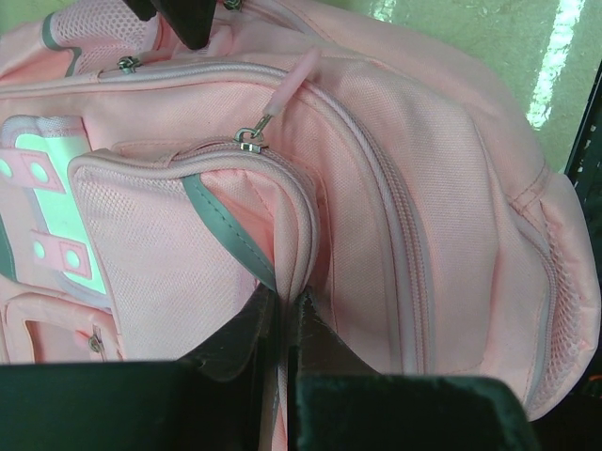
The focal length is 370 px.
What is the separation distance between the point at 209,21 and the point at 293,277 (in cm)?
14.6

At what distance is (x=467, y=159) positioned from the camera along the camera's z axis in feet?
0.482

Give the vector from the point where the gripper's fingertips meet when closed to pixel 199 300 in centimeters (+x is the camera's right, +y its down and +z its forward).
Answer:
(-3.9, 0.7, 1.3)

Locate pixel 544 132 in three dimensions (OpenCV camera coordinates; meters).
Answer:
(0.141, -0.057, 0.216)

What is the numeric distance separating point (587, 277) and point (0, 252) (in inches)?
14.93

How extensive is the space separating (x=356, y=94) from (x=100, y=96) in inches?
5.76

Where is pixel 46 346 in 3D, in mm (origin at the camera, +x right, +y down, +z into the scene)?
(-221, 100, 307)

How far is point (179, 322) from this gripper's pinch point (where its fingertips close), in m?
0.060

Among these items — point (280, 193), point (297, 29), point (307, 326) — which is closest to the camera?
point (307, 326)

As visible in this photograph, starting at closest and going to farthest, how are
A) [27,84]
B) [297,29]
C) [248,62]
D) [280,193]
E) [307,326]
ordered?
[307,326] < [280,193] < [248,62] < [297,29] < [27,84]

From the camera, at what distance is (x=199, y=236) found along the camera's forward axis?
0.150 meters

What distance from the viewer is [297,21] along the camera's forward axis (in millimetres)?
200

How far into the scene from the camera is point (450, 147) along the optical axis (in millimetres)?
145

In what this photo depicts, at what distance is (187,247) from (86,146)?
0.101 meters

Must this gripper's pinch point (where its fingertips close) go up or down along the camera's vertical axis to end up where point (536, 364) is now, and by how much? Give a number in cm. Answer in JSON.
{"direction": "down", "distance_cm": 4.4}

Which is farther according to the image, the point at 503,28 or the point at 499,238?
the point at 503,28

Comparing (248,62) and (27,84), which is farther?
(27,84)

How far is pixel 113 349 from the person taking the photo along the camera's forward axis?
249 millimetres

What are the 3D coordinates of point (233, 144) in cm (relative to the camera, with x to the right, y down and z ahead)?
(-2.7, -3.1, 13.6)

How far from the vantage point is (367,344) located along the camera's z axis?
0.484ft

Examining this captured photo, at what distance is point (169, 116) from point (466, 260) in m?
0.150

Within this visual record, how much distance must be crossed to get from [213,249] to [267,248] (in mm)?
28

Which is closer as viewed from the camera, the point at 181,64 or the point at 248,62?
the point at 248,62

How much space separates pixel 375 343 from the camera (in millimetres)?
148

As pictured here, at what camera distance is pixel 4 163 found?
222 mm

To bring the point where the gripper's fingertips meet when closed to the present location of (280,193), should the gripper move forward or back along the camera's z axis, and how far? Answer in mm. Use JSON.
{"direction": "back", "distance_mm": 19}

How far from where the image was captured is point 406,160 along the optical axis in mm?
144
